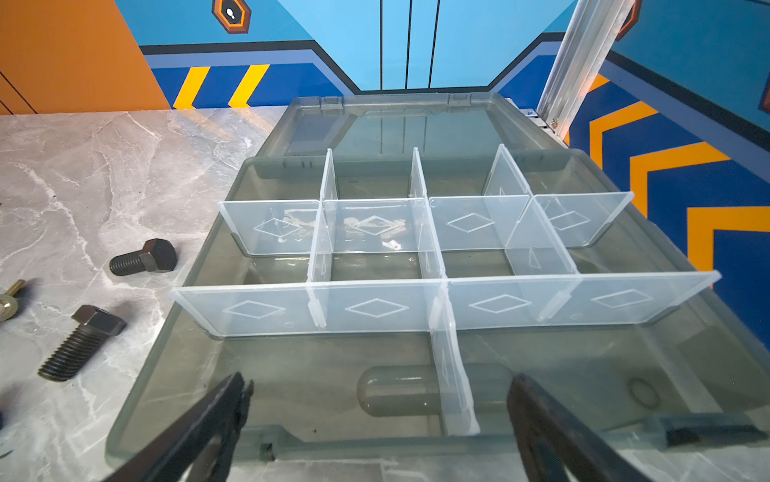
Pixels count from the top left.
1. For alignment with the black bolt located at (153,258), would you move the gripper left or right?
Looks like left.
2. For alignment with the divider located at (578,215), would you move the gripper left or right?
Looks like right.
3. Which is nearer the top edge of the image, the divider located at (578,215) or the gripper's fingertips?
The divider located at (578,215) is nearer the top of the image than the gripper's fingertips.
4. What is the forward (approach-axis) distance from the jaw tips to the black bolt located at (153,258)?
Roughly 0.115 m.
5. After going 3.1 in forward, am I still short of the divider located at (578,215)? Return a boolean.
true
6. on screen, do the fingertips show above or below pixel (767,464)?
The fingertips appear above pixel (767,464) in the picture.
